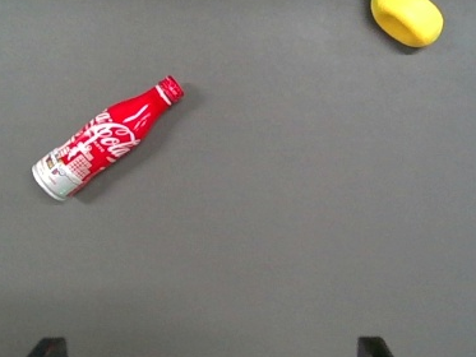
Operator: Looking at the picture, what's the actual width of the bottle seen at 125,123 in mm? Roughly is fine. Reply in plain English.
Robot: I'd put it at 49 millimeters.
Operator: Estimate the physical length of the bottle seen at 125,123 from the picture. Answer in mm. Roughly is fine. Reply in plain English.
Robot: About 187 millimeters, I think.
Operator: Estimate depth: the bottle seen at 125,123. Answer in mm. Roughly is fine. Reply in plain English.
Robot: About 532 millimeters from the camera.
